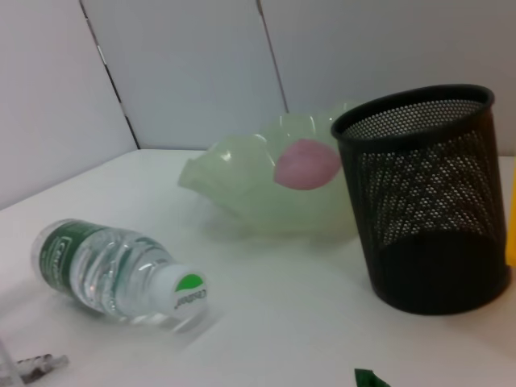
measured distance the bottle seen at (117,270) to the trash can seen at (418,148) ... 20.0 cm
the bottle seen at (117,270) breadth ... 5.8 cm
nearest pick (the bottle seen at (117,270), the trash can seen at (418,148)) ... the trash can
